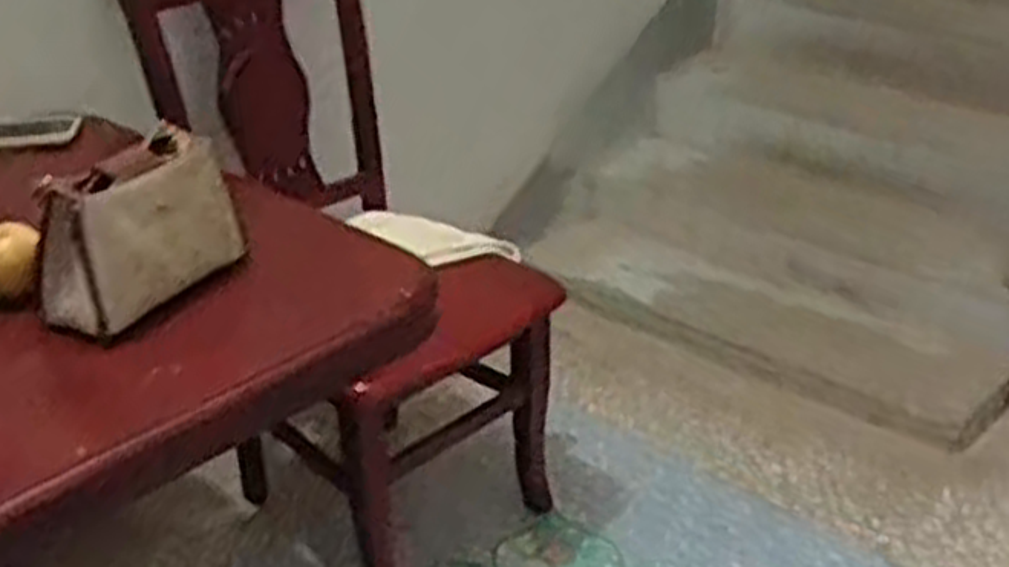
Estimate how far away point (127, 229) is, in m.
1.11
